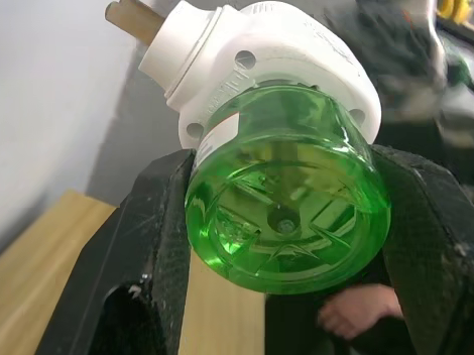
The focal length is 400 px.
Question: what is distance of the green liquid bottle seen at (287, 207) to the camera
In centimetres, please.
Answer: 8.5

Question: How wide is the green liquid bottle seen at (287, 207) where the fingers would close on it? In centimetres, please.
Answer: 4.0

